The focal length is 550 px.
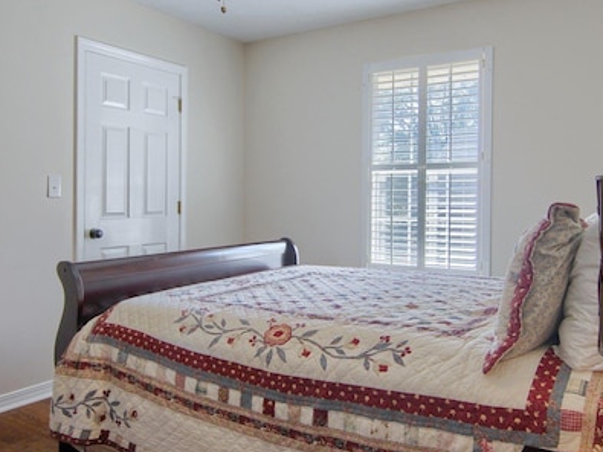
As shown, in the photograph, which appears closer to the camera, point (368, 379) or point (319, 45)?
point (368, 379)

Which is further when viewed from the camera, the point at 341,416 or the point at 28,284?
the point at 28,284

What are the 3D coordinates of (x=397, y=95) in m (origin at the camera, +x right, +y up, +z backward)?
(0.70, 0.95, -3.94)

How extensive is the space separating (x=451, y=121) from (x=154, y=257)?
2.26 m

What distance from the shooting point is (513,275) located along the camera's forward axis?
1418mm

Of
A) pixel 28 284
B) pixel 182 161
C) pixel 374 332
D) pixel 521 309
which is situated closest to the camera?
pixel 521 309

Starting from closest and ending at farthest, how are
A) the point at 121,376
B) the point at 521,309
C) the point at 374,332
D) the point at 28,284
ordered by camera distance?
the point at 521,309 < the point at 374,332 < the point at 121,376 < the point at 28,284

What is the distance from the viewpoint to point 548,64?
132 inches

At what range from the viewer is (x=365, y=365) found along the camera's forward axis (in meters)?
1.53

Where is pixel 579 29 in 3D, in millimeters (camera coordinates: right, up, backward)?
(1701, 1201, -3252)

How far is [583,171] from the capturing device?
3285 mm

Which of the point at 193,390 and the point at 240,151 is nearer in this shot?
the point at 193,390

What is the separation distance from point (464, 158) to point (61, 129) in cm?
259

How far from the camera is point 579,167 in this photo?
10.8ft

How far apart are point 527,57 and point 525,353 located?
2.62 m

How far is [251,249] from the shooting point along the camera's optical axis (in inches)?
121

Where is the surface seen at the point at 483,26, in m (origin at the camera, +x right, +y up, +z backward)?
(1.21, 1.33, -3.57)

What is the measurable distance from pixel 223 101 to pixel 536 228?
3.55m

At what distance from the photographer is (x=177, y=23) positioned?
4083 mm

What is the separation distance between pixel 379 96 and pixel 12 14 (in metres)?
2.41

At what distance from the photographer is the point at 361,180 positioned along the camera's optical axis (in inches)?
163

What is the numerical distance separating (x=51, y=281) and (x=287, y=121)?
218 centimetres

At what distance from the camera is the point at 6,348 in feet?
10.3
